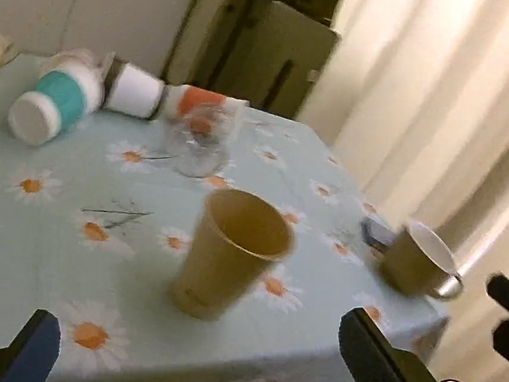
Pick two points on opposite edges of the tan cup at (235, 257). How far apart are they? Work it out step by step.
True span ≈ 10.0 cm
Opposite edges: (211, 319), (259, 198)
Apparent span = √((259 − 211)² + (319 − 198)²) = 130 px
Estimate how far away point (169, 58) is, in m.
1.637
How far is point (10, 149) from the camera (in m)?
0.334
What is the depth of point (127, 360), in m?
0.229
